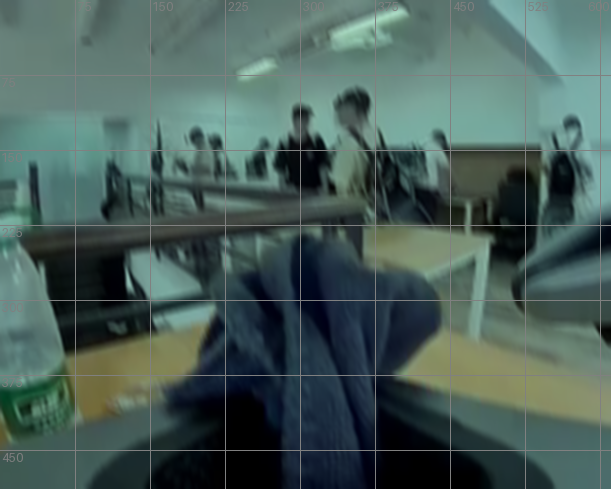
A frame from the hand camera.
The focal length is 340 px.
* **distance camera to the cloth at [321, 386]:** 0.08 metres.
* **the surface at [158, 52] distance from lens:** 4.90 metres.
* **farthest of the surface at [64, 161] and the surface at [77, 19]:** The surface at [64, 161].
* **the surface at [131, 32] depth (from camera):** 4.46 metres.
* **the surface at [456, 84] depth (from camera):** 4.03 metres.
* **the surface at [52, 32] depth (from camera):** 3.74 metres.
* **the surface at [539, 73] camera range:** 2.80 metres.
